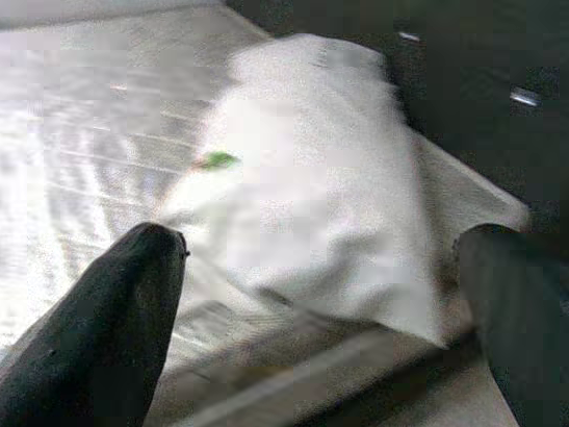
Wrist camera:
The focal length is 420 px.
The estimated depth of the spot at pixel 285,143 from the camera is 0.524 metres.
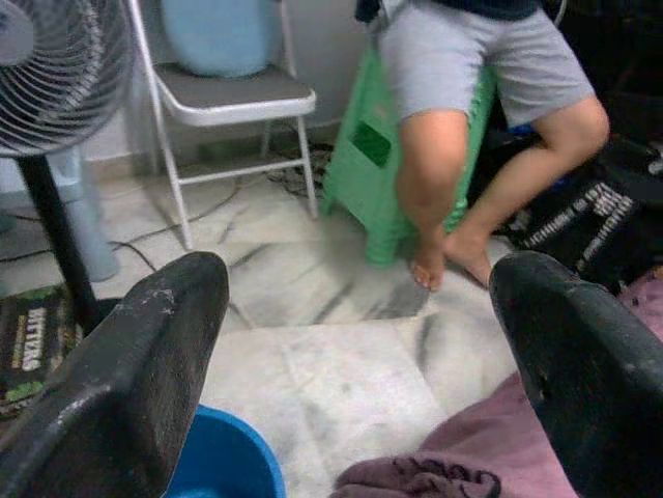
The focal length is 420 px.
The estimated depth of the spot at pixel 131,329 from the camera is 0.063 metres.
